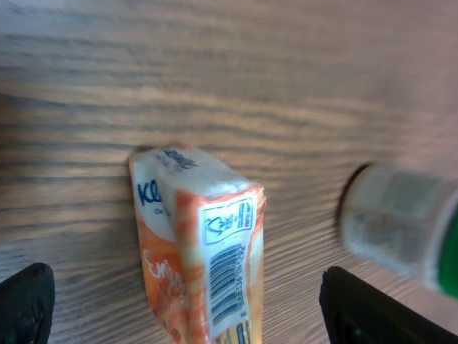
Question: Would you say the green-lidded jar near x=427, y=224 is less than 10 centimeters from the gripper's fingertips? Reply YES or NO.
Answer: NO.

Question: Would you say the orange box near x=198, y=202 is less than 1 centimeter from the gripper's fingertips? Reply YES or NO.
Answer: NO.

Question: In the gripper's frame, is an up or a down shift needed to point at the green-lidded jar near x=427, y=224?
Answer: Down.

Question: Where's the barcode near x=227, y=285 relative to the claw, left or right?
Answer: Right.

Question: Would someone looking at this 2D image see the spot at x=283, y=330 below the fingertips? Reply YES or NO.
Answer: YES.

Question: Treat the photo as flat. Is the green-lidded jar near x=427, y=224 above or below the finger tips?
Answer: Above.

